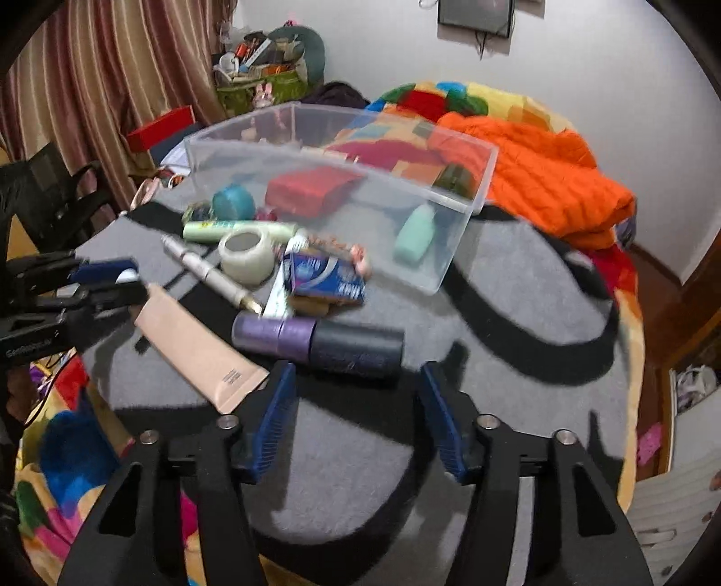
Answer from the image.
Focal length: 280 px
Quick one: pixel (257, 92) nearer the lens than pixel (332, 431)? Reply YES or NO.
NO
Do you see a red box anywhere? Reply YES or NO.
YES
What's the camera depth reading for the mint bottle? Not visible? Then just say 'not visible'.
16.0 centimeters
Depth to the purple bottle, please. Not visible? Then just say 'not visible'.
13.0 centimeters
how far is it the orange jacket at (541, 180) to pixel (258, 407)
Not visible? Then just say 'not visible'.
53.2 centimeters
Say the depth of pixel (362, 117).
26.3 centimeters
